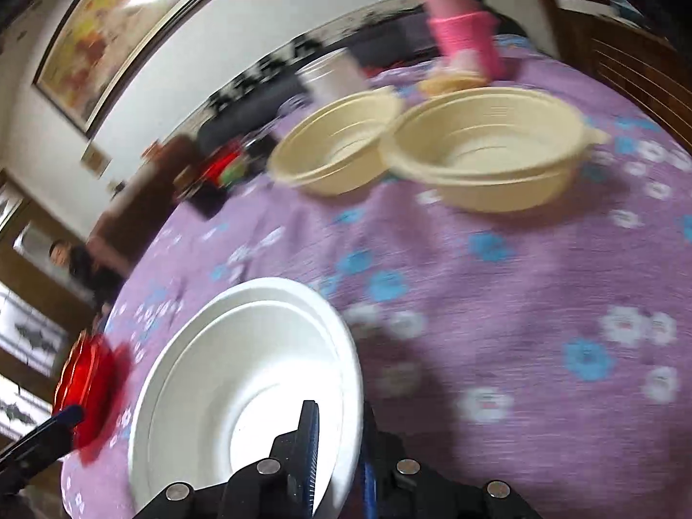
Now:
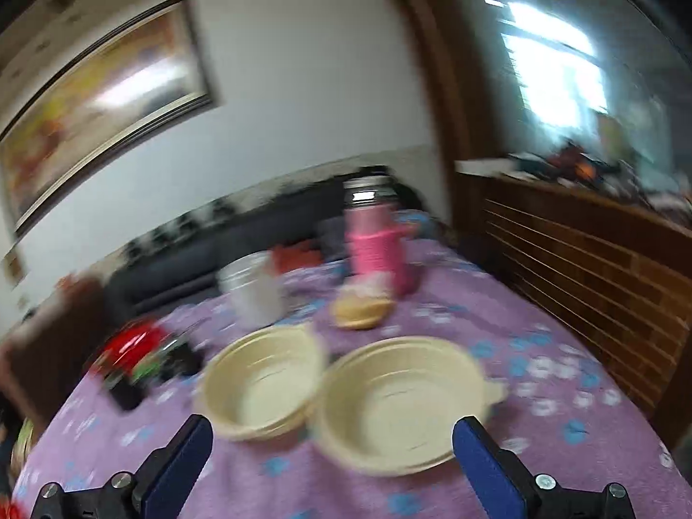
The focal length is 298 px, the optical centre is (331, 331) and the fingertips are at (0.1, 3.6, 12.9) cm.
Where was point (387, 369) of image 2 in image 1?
[474, 122]
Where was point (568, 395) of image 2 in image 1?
[685, 187]
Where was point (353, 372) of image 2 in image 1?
[433, 118]
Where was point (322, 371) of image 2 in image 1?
[398, 116]
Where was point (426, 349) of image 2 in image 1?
[514, 99]
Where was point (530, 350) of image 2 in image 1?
[638, 131]
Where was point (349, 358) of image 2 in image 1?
[427, 104]
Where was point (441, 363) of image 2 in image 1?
[534, 116]
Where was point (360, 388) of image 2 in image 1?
[446, 140]
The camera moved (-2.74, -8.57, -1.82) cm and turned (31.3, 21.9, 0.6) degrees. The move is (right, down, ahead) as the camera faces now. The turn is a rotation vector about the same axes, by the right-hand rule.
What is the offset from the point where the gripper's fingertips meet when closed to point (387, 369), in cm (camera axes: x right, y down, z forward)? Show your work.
In image 1: (474, 122)
Lens distortion: too large to triangulate
Estimated depth ≈ 28.6 cm
Right of the camera = (x - centre x) * depth / focal length = (387 - 331) * 28.6 / 298 = 5.4 cm
Down from the camera = (y - centre y) * depth / focal length = (369 - 331) * 28.6 / 298 = 3.6 cm
Offset = (right, down, depth) - fingertips = (5.4, 3.6, 28.6) - (0.1, 3.6, 12.9) = (5.3, 0.0, 15.7) cm
Between the fingers? no
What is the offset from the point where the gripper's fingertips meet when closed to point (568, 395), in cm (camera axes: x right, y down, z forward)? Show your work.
In image 1: (685, 187)
Lens distortion: too large to triangulate
Estimated depth ≈ 20.3 cm
Right of the camera ≈ 21.6 cm
Down from the camera ≈ 5.8 cm
Offset = (right, down, depth) - fingertips = (21.6, 5.8, 20.3) - (0.1, 3.6, 12.9) = (21.5, 2.2, 7.4) cm
Between the fingers? no
